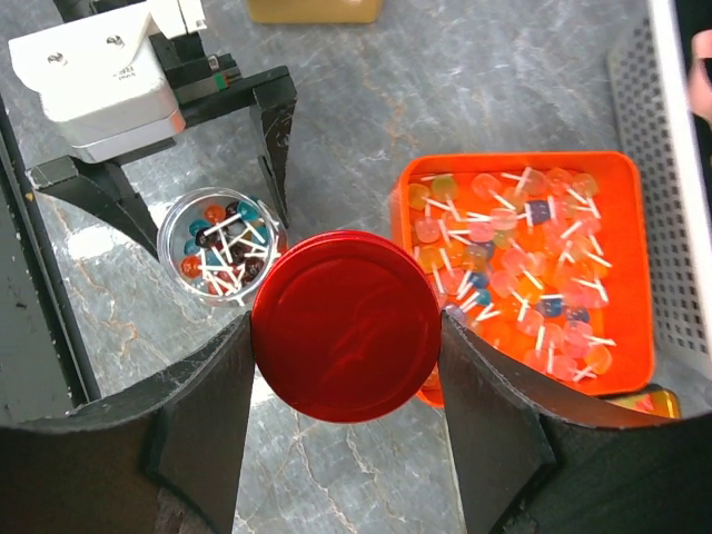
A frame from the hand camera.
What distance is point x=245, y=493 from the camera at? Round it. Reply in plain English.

Point x=245, y=493 sits about 14 inches away.

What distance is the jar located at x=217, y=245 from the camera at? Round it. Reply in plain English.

The jar located at x=217, y=245 sits about 11 inches away.

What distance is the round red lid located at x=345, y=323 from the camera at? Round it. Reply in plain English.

The round red lid located at x=345, y=323 sits about 5 inches away.

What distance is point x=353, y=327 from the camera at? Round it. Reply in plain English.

Point x=353, y=327 sits about 5 inches away.

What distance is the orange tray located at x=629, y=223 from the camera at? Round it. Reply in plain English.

The orange tray located at x=629, y=223 sits about 13 inches away.

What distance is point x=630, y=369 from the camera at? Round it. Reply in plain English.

Point x=630, y=369 sits about 14 inches away.

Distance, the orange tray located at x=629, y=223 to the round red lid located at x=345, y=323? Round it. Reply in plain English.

12 inches or so.

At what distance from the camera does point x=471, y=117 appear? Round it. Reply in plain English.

Estimated at 15 inches.

